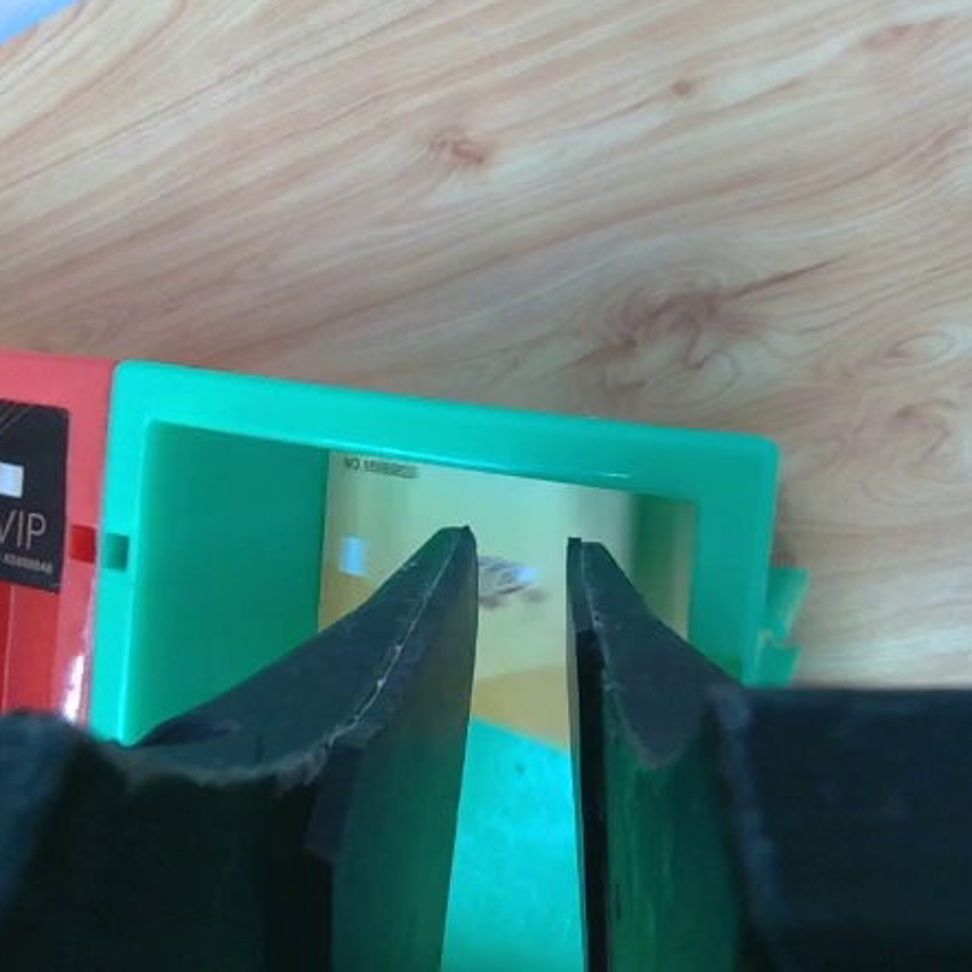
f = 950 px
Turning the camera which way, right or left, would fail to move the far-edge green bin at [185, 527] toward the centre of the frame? right
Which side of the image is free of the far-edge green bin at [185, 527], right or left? right
